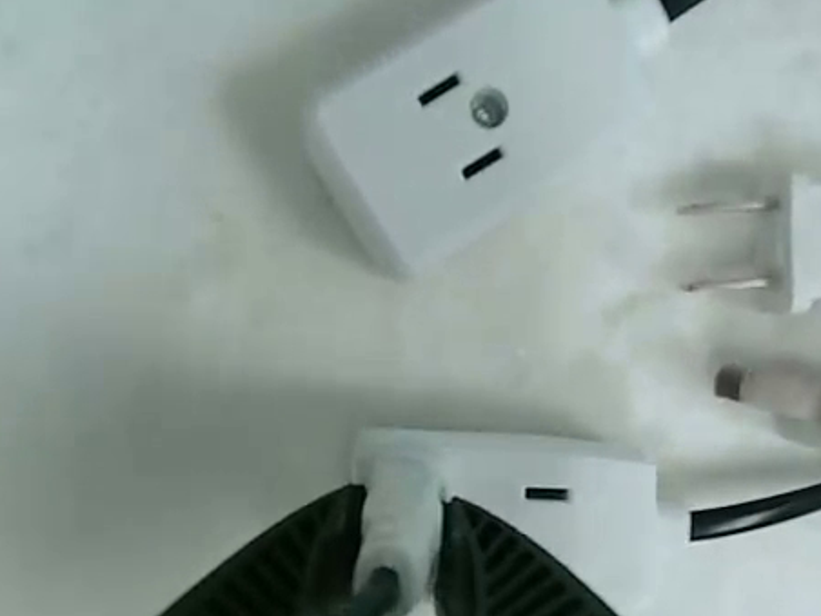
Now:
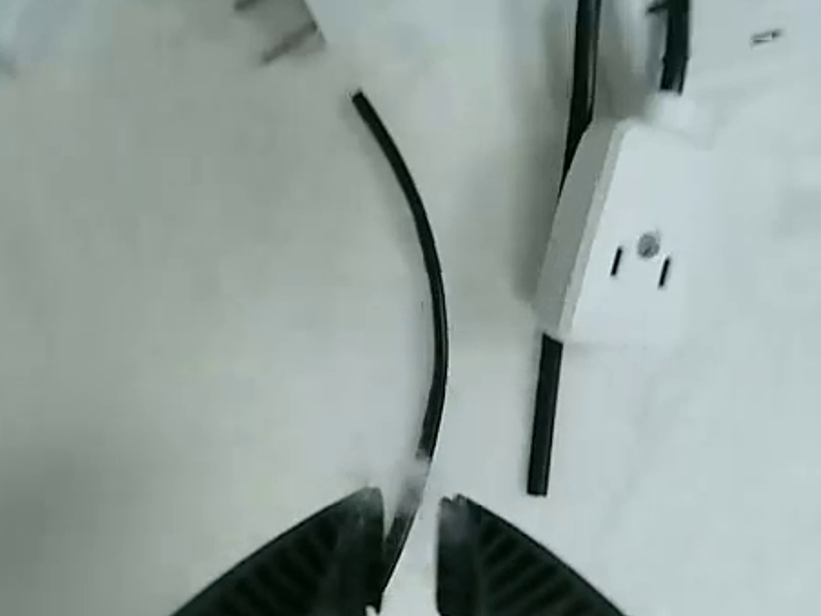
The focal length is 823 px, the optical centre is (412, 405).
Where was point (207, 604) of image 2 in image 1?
on the gripper
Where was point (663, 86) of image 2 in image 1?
out of view
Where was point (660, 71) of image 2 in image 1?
out of view
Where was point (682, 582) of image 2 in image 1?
out of view
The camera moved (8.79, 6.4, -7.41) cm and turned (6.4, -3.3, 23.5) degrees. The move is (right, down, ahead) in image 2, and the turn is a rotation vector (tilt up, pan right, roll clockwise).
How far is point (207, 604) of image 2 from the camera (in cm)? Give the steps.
In image 1: it moves with the camera, so can't triangulate
Depth by eye ~ 10.4 cm
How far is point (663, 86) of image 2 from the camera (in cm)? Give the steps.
In image 1: out of view, so can't triangulate
Depth by eye ~ 18.2 cm
